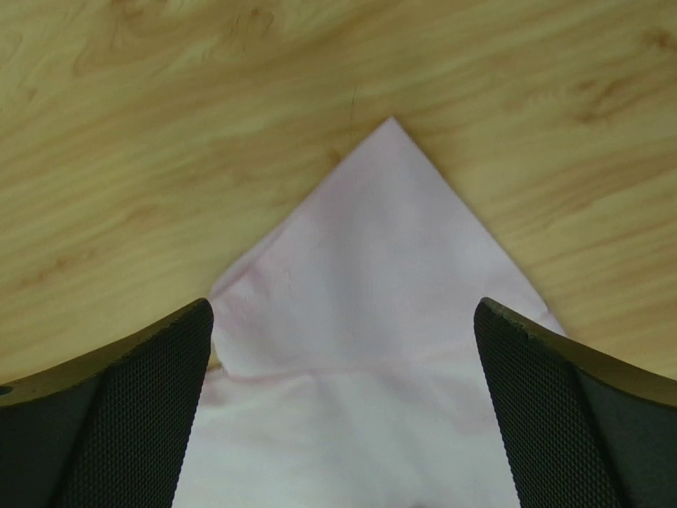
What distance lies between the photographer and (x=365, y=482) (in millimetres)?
286

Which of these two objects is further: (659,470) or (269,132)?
(269,132)

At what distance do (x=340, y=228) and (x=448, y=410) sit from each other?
124 millimetres

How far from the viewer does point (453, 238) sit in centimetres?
24.0

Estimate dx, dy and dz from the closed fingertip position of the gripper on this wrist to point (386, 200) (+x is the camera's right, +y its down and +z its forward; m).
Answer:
(0.023, -0.045, 0.089)

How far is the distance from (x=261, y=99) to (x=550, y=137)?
146mm

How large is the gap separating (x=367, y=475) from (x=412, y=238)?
155 millimetres

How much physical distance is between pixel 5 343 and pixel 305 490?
0.705ft

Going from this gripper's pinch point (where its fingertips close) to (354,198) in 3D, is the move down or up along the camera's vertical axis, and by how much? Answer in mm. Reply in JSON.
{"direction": "up", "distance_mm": 46}

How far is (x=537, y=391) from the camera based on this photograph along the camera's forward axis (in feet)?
0.328

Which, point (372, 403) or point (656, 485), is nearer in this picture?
point (656, 485)

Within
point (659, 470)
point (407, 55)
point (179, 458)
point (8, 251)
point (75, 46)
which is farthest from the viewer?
point (8, 251)

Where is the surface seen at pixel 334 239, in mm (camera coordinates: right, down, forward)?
(-2, -8, 248)

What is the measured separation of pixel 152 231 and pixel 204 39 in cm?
10.7

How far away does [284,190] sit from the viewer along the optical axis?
0.245 metres

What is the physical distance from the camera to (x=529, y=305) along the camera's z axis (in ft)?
0.797

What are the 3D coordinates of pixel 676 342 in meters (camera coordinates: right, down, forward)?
(0.182, 0.047, 0.238)

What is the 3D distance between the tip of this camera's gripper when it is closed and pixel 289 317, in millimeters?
120

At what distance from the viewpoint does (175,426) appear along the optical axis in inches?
4.65

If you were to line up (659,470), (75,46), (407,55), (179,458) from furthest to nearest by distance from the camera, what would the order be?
(75,46), (407,55), (179,458), (659,470)

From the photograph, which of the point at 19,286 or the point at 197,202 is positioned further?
the point at 19,286

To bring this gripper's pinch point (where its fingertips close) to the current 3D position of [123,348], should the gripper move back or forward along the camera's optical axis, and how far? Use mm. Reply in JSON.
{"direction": "back", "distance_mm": 47}

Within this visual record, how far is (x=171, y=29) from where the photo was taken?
231 millimetres

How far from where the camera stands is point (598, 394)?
0.075 metres

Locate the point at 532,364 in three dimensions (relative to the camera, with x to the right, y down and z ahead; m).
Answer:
(0.044, 0.025, 0.103)

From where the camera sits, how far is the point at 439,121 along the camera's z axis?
226mm

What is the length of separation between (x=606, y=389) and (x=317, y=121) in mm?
191
